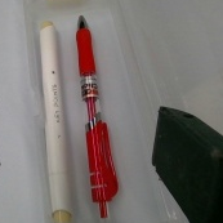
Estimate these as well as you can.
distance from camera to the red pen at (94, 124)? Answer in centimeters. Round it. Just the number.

18

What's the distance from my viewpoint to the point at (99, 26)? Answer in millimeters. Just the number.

226

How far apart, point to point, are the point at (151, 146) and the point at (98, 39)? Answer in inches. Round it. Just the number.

4

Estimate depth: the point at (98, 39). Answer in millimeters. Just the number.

221

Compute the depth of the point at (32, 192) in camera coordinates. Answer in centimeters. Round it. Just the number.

17

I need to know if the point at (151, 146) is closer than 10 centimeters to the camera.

No

